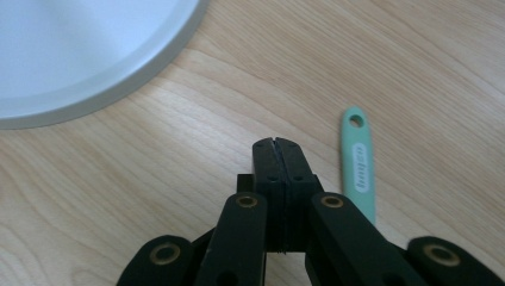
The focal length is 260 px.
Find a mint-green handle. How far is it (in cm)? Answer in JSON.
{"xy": [359, 161], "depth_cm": 12.7}
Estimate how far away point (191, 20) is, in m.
0.15
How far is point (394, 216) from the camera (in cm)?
12.7
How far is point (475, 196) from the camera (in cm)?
13.0
